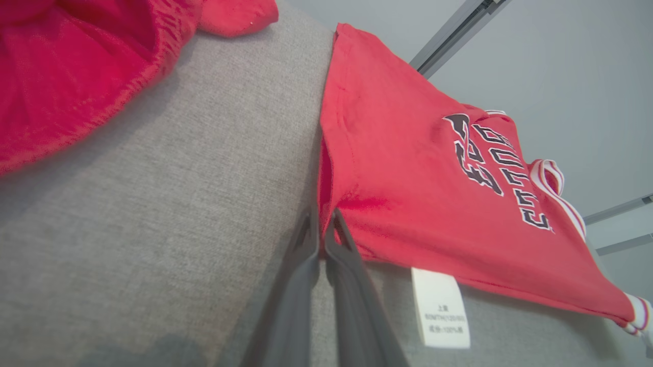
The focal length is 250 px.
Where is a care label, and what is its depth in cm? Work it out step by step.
Position in the image: (443, 325)
Opposite edges: (436, 272), (446, 347)
Apparent size = √((446 − 436)² + (347 − 272)²) = 76 px
Real size ≈ 3.2 cm
Depth = focal length × real size ÷ apparent size = 250 × 3.2 ÷ 76 = 10.5 cm
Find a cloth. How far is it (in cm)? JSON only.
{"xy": [89, 50], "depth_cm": 9.9}
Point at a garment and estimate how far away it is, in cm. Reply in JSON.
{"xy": [456, 210], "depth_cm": 16.9}
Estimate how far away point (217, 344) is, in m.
0.085
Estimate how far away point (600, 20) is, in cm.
47.0
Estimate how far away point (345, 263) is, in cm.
7.3
